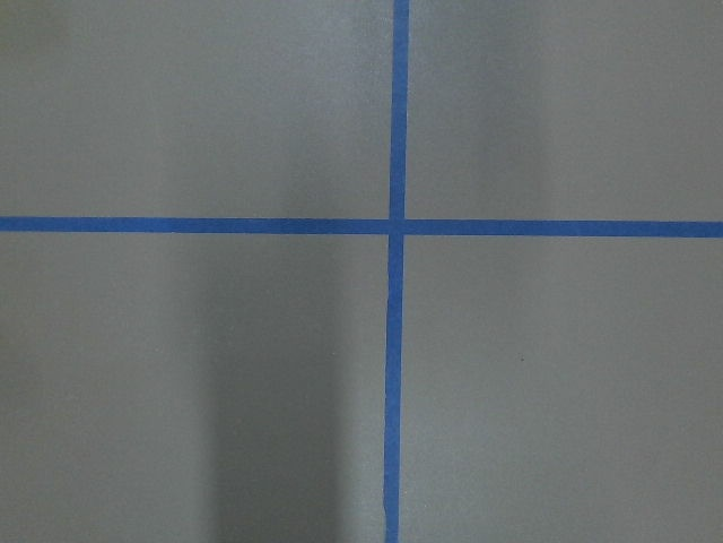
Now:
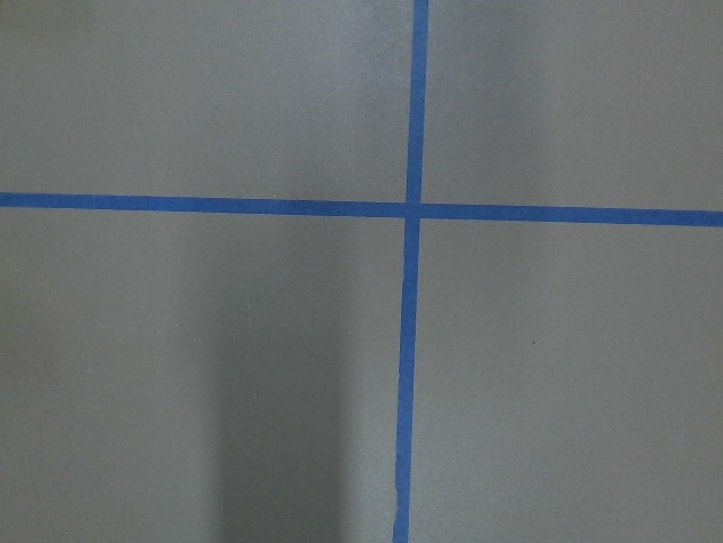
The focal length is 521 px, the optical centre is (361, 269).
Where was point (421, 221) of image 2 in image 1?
[405, 237]
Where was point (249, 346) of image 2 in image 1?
[232, 368]
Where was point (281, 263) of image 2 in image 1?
[263, 283]
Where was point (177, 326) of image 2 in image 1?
[159, 349]
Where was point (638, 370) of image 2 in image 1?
[629, 386]
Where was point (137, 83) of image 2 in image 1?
[111, 101]
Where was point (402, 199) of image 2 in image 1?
[385, 215]
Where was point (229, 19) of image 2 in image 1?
[204, 33]
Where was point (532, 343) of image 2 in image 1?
[520, 360]
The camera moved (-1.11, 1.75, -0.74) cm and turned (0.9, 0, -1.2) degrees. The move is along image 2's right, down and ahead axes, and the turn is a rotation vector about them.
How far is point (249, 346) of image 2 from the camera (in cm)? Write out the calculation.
Same point in image 1: (232, 368)
Lens distortion: small
Without the rotation = (232, 368) rotated by (-0.9, 0, 1.2) degrees = (229, 374)
Parallax in y = 374 − 346 = 28 px
Pixels from centre = 374 − 269 = 105 px
Depth = (focal length × move down − pixels from centre × move ahead) ÷ parallax = (521 × 1.75 − 105 × (-0.74)) ÷ 28 = (911.75 − (-77.7)) ÷ 28 = 989.45 ÷ 28 = 35.3 cm
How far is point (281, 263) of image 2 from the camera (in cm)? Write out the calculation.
Same point in image 1: (263, 283)
Lens distortion: small
Without the rotation = (263, 283) rotated by (-0.9, 0, 1.2) degrees = (263, 289)
Parallax in y = 289 − 263 = 26 px
Pixels from centre = 289 − 269 = 20 px
Depth = (focal length × move down − pixels from centre × move ahead) ÷ parallax = (521 × 1.75 − 20 × (-0.74)) ÷ 26 = (911.75 − (-14.8)) ÷ 26 = 926.55 ÷ 26 = 35.6 cm
